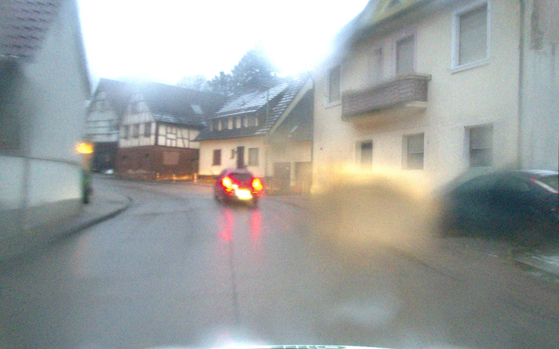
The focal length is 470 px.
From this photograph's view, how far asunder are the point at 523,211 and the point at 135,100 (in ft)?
135

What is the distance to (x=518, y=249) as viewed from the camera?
27.8 ft

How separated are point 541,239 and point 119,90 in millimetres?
54807

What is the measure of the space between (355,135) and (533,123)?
8.34 metres

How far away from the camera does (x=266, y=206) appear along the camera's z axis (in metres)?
19.9

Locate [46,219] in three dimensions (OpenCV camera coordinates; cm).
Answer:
(-577, 110, 1142)

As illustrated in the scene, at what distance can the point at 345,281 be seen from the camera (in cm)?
668

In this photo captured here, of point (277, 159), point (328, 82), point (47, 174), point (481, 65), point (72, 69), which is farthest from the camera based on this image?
point (277, 159)

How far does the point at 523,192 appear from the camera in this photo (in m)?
9.56

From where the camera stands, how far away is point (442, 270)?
7752 millimetres

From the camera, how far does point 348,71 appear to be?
2055cm

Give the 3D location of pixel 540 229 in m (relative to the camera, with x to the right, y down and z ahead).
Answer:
(5.03, 1.09, 9.22)

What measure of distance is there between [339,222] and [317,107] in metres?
9.73

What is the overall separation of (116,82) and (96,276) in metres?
54.9

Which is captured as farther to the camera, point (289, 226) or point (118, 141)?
point (118, 141)

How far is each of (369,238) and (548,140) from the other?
18.5 ft

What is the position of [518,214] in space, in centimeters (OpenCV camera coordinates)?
(482, 84, 966)

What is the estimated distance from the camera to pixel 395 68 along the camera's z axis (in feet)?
57.8

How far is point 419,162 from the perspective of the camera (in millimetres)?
16865

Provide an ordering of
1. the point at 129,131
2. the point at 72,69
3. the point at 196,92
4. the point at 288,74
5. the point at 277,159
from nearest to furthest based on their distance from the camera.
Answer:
1. the point at 72,69
2. the point at 277,159
3. the point at 288,74
4. the point at 129,131
5. the point at 196,92

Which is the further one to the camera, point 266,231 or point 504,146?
point 504,146

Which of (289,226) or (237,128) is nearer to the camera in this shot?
(289,226)

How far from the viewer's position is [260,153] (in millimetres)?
36073
